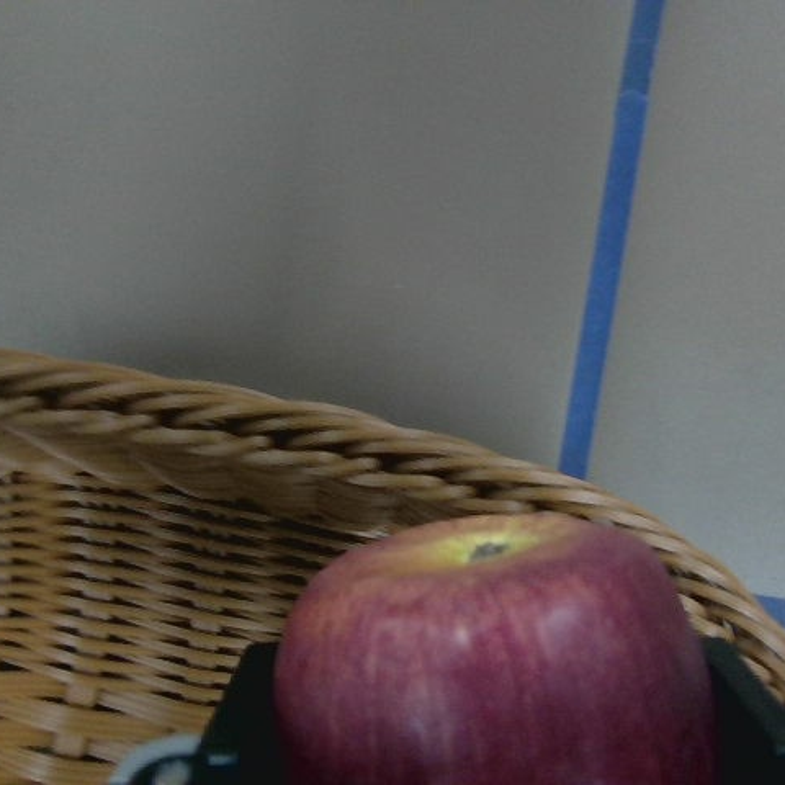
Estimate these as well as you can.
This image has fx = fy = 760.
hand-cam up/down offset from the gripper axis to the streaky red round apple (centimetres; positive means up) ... +1.6
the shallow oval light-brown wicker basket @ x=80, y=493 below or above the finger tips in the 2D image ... above
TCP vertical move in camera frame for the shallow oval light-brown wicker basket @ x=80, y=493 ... up
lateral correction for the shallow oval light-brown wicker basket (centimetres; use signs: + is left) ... +11.2
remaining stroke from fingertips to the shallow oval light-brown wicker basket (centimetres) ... 6.1
